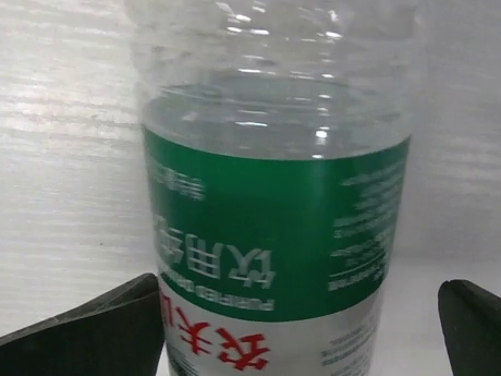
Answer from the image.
[INFO] the bottle ahead of fingertips along the tool axis: 1.8in
[INFO] gripper lateral delta to the bottle: left by 0.3in
